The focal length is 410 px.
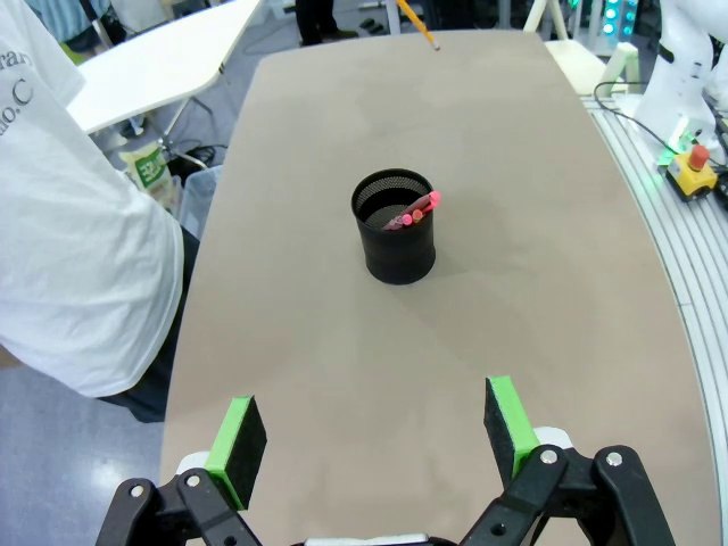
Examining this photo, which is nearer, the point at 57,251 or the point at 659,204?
the point at 57,251

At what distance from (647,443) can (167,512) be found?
42.3cm

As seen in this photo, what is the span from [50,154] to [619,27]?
118.61 inches

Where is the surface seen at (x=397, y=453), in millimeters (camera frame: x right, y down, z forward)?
(31, 163, 370)

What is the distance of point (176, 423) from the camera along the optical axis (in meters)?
0.415

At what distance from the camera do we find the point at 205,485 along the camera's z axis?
0.093m

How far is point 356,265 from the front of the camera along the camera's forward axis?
0.484 metres

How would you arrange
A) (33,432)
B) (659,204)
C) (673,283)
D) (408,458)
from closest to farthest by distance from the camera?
(408,458)
(673,283)
(659,204)
(33,432)

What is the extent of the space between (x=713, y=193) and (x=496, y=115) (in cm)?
50.4

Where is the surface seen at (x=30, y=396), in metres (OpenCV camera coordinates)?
(-1.754, 0.596, 1.590)

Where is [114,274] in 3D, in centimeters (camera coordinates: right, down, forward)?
(-35.4, -1.1, 50.9)

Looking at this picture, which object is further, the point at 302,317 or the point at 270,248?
the point at 270,248

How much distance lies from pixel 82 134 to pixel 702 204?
3.502 ft

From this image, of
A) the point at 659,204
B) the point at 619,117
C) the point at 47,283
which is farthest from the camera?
the point at 619,117

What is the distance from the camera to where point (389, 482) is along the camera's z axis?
1.169 ft

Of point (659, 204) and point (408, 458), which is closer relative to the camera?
point (408, 458)

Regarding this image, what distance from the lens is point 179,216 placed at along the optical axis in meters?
1.701

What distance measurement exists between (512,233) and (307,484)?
36.2 cm

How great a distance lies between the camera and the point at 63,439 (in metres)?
1.447

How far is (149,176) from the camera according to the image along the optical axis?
171.6 centimetres

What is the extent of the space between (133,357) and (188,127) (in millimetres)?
2336

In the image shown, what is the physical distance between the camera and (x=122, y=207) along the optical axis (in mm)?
535

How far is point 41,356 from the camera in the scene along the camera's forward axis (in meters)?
0.458
